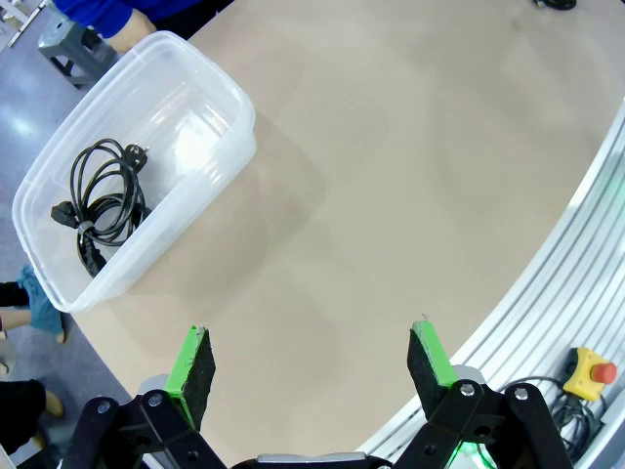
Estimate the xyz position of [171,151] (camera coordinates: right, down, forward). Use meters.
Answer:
(-0.196, -0.125, 0.459)

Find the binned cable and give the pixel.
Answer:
(102,200)

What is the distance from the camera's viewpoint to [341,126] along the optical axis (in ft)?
1.453

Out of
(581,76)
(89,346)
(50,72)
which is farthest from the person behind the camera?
(50,72)

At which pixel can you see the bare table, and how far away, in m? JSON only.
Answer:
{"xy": [391, 196], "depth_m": 0.426}

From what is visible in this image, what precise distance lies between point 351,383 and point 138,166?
0.391m

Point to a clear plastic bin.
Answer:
[231, 90]

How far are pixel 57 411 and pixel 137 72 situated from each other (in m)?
1.826

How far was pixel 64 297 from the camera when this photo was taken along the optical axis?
1.157ft

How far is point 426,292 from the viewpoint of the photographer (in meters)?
0.409

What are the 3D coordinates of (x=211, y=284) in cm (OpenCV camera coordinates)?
(-12.8, 5.6, 43.8)

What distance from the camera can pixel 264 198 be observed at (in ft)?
1.454

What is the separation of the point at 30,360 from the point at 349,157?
6.686 ft

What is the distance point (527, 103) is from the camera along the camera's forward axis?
418mm

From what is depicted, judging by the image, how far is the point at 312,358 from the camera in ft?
1.363

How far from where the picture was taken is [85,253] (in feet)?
1.361

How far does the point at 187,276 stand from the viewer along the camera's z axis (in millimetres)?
443

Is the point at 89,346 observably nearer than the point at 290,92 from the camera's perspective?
No

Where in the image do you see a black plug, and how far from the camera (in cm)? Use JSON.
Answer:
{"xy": [136, 152], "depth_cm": 42.6}

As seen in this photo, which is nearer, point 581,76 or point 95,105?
point 95,105

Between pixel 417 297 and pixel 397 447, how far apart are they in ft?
1.014
